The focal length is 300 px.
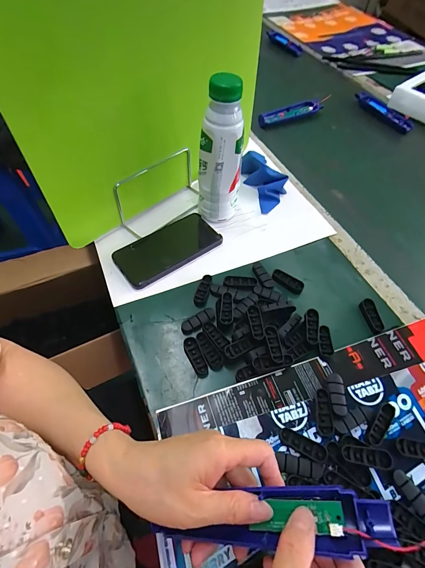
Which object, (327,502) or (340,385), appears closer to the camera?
(327,502)

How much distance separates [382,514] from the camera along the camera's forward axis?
0.658 ft

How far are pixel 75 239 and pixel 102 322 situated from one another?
2.496 ft

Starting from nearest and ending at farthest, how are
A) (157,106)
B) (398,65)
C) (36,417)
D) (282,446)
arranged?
(36,417) < (282,446) < (157,106) < (398,65)

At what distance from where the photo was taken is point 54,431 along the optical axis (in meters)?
0.259

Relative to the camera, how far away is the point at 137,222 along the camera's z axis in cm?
49.7

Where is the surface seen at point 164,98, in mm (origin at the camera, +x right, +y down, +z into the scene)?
(-56, -219, 354)

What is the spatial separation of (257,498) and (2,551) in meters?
0.165

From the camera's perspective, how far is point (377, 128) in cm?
73.2

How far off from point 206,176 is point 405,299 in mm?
339

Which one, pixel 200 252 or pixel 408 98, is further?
pixel 408 98

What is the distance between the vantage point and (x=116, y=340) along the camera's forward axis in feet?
2.881

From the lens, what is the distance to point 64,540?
21.3 cm

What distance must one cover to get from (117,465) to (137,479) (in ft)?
0.071

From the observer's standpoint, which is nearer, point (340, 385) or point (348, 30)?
point (340, 385)

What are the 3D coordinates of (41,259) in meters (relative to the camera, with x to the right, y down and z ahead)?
(-0.589, -0.084, 1.028)

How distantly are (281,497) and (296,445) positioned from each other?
0.085 metres

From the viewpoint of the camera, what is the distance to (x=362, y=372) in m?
0.357

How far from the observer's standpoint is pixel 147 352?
37.3 cm

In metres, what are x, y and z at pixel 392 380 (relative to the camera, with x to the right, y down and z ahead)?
(0.210, 0.112, 0.351)

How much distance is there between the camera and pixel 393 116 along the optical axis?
2.379ft

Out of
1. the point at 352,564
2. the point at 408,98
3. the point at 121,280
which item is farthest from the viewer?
the point at 408,98

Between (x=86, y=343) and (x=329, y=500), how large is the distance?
782mm
